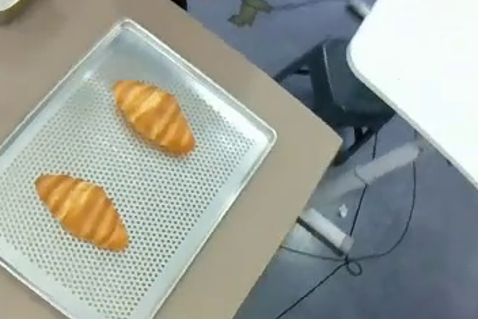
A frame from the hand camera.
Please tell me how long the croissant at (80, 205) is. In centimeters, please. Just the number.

12.3

